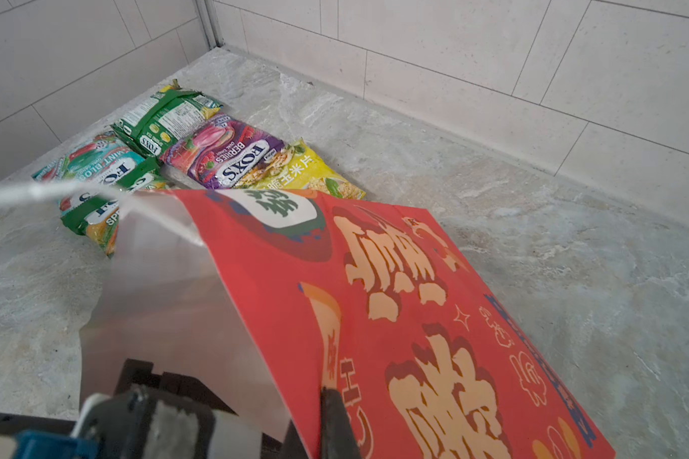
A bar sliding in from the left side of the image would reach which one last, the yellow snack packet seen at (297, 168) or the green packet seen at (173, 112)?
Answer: the yellow snack packet
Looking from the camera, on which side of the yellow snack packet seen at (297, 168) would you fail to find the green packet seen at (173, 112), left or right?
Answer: right
